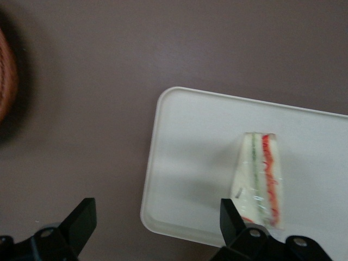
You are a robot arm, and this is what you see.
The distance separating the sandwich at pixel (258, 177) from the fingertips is 223 millimeters.
